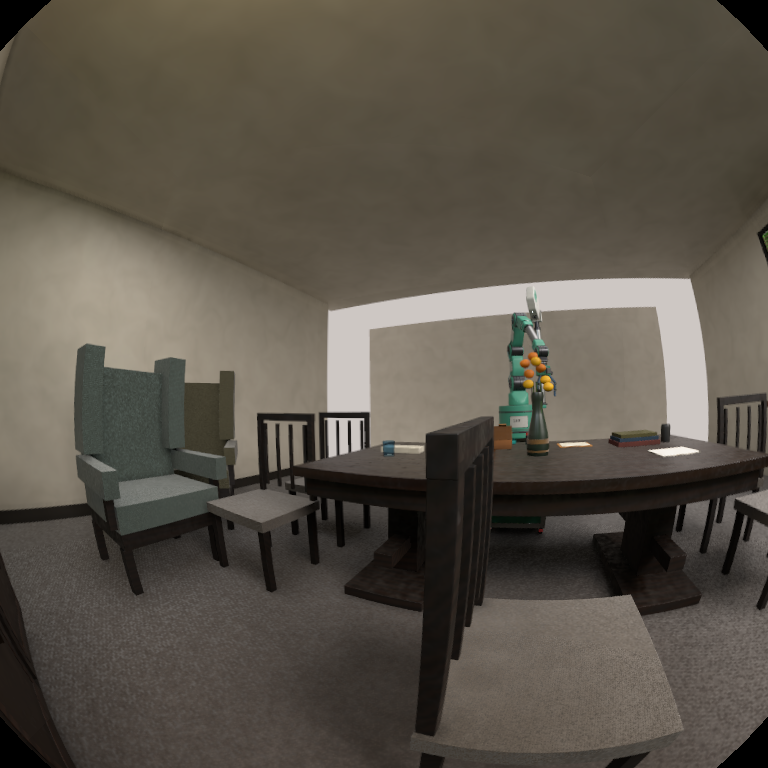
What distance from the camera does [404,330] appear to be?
718.1cm

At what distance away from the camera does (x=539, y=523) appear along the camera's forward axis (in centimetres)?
197.5

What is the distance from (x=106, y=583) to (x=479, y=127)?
12.496ft

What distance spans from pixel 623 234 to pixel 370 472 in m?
3.918

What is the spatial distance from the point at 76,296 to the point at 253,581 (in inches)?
112.17

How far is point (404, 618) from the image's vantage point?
45.87 inches

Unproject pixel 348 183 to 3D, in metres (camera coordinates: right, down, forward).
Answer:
(-0.317, -1.789, 2.317)

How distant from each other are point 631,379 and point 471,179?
5.448m

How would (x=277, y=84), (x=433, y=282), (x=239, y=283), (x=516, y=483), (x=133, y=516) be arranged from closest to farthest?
(x=516, y=483), (x=133, y=516), (x=277, y=84), (x=239, y=283), (x=433, y=282)

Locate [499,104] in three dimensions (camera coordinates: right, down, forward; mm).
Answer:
(778, -1883, 1345)

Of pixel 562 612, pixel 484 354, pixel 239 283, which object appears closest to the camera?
pixel 562 612

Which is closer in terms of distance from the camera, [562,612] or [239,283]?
[562,612]

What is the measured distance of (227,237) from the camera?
2.976 metres

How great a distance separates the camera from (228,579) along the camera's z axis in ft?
4.561

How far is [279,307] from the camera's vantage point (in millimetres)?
4409

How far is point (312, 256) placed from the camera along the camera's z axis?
12.135 feet

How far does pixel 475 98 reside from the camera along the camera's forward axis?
4.359 feet

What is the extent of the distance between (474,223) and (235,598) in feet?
12.516

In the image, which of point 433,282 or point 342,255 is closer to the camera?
point 342,255

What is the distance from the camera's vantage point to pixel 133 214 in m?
2.087

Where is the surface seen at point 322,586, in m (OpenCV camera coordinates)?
(-0.350, 1.153, 1.456)

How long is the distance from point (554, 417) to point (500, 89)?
19.133ft

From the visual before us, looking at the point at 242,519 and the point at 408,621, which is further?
the point at 242,519
